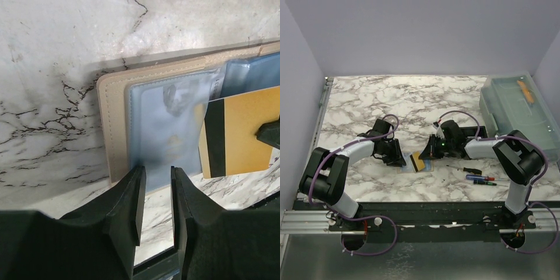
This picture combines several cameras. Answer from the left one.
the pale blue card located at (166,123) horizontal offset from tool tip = right: 0.6 centimeters
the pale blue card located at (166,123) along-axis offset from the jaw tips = 1.4 centimeters
